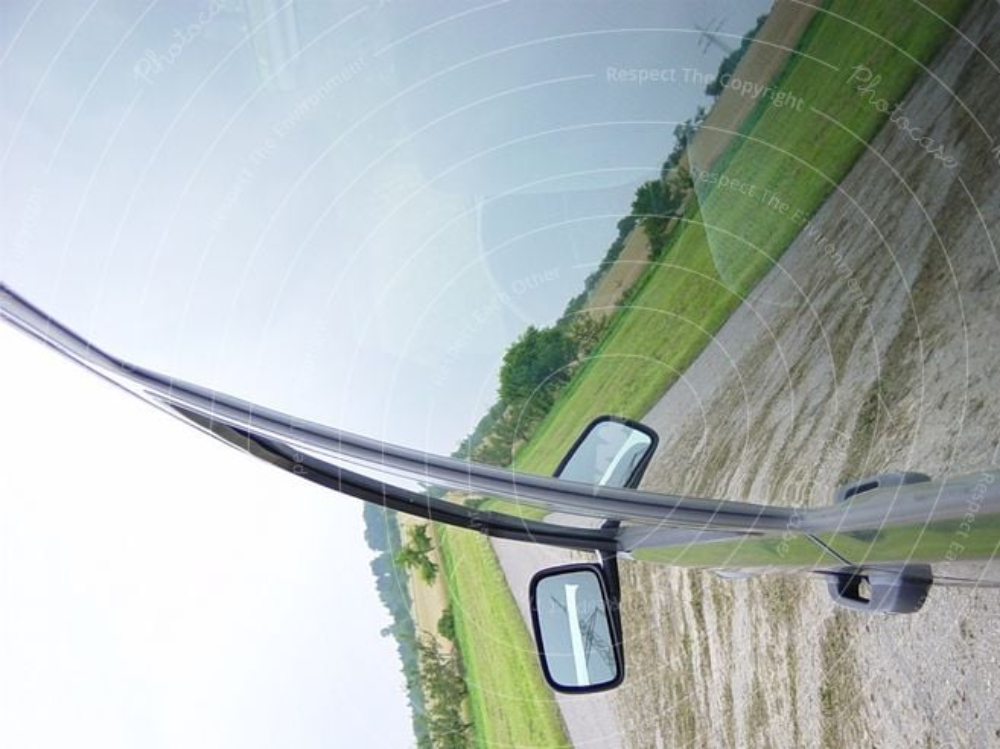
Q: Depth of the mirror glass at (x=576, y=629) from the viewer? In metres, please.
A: 1.726m
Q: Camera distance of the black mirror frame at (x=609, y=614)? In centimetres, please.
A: 173.0cm
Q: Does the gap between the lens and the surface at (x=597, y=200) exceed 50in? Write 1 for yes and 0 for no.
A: 1
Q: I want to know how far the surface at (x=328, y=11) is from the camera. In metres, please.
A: 1.572m
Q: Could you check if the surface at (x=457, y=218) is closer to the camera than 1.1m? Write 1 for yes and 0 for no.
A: 0
